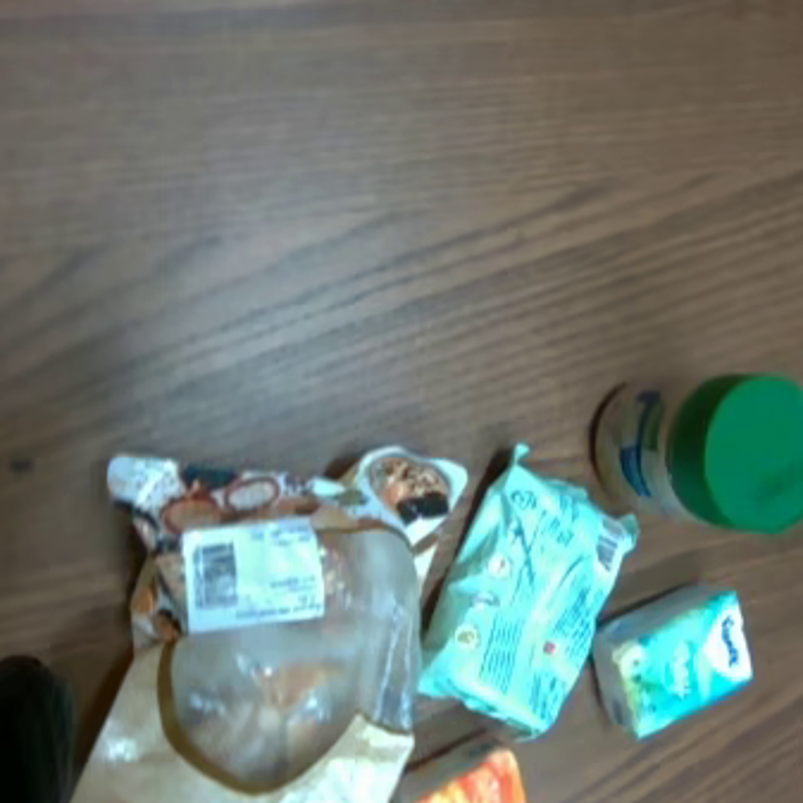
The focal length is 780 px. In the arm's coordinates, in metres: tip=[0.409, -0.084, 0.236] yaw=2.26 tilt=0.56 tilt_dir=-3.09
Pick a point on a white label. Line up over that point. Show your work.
White label: at (253, 570)
Going straight down, the gripper lands at: (242, 516)
Error right in the image ≈ 0.004 m
Error up in the image ≈ -0.019 m
Image right, in the arm's axes = (cos(yaw), sin(yaw)) = (cos(2.26), sin(2.26)) = (-0.636, 0.772)
Image up, in the arm's axes = (-sin(yaw), cos(yaw)) = (-0.772, -0.636)
Move = error right × image right + error up × image up = 0.004 × (-0.636, 0.772) + (-0.019) × (-0.772, -0.636) = (0.012, 0.015) m
Target = tip + move = (0.409, -0.084) + (0.012, 0.015) = (0.421, -0.069) m
Length of the move = √(0.012² + 0.015²) = 0.019 m
Already lined up (within 0.02 m)? 0.019 < 0.02, so yes
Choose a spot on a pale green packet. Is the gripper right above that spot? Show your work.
Pale green packet: at (544, 549)
Going straight down, the gripper lands at: (242, 516)
Error right in the image ≈ 0.136 m
Error up in the image ≈ -0.022 m
Image right, in the arm's axes = (cos(yaw), sin(yaw)) = (cos(2.26), sin(2.26)) = (-0.636, 0.772)
Image up, in the arm's axes = (-sin(yaw), cos(yaw)) = (-0.772, -0.636)
Move = error right × image right + error up × image up = 0.136 × (-0.636, 0.772) + (-0.022) × (-0.772, -0.636) = (-0.070, 0.119) m
Target = tip + move = (0.409, -0.084) + (-0.070, 0.119) = (0.339, 0.035) m
Length of the move = √((-0.070)² + 0.119²) = 0.138 m
Lined up (within 0.02 m)? 0.138 ≥ 0.02, so no
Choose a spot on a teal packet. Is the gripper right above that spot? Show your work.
Teal packet: at (673, 646)
Going straight down, the gripper lands at: (242, 516)
Error right in the image ≈ 0.205 m
Error up in the image ≈ -0.073 m
Image right, in the arm's axes = (cos(yaw), sin(yaw)) = (cos(2.26), sin(2.26)) = (-0.636, 0.772)
Image up, in the arm's axes = (-sin(yaw), cos(yaw)) = (-0.772, -0.636)
Move = error right × image right + error up × image up = 0.205 × (-0.636, 0.772) + (-0.073) × (-0.772, -0.636) = (-0.074, 0.205) m
Target = tip + move = (0.409, -0.084) + (-0.074, 0.205) = (0.335, 0.121) m
Length of the move = √((-0.074)² + 0.205²) = 0.218 m
Lined up (within 0.02 m)? 0.218 ≥ 0.02, so no
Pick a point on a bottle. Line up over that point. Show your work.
Bottle: at (708, 451)
Going straight down, the gripper lands at: (242, 516)
Error right in the image ≈ 0.176 m
Error up in the image ≈ 0.023 m
Image right, in the arm's axes = (cos(yaw), sin(yaw)) = (cos(2.26), sin(2.26)) = (-0.636, 0.772)
Image up, in the arm's axes = (-sin(yaw), cos(yaw)) = (-0.772, -0.636)
Move = error right × image right + error up × image up = 0.176 × (-0.636, 0.772) + 0.023 × (-0.772, -0.636) = (-0.130, 0.121) m
Target = tip + move = (0.409, -0.084) + (-0.130, 0.121) = (0.279, 0.037) m
Length of the move = √((-0.130)² + 0.121²) = 0.178 m
Already lined up (within 0.02 m)? 0.178 ≥ 0.02, so no
